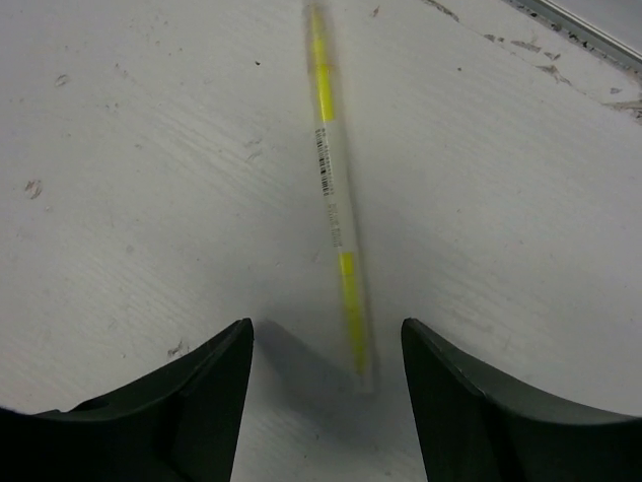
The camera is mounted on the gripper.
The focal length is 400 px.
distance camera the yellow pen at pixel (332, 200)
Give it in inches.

The depth is 6.0 in.

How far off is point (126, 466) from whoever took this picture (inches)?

Estimated at 2.4 in.

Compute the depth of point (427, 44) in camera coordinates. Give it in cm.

Approximately 14.9 cm.

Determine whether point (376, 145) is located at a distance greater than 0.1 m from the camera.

yes

